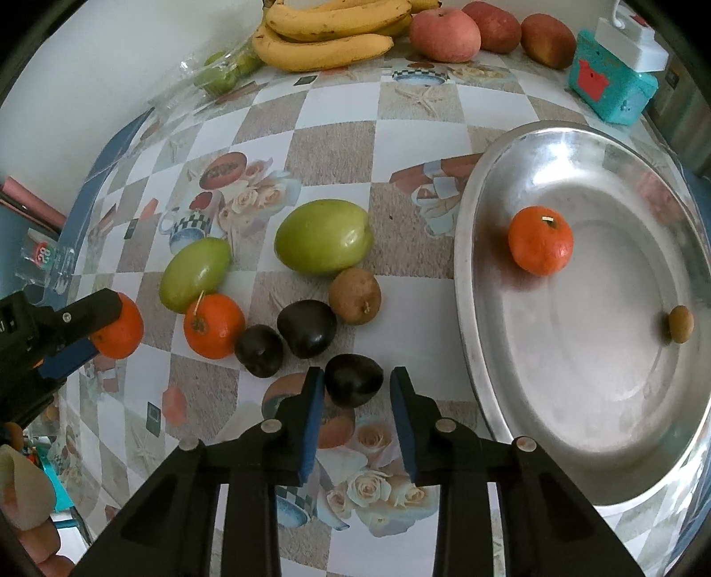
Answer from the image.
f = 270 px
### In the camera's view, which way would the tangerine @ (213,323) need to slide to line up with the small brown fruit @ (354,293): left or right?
right

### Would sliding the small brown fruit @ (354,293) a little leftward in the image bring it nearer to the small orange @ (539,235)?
no

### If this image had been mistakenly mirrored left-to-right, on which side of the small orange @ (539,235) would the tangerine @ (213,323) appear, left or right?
right

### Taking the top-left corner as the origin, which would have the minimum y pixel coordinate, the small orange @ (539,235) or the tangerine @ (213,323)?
the small orange

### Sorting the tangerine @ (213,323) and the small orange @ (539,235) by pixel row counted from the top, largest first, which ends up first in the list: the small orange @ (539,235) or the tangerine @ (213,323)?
the tangerine

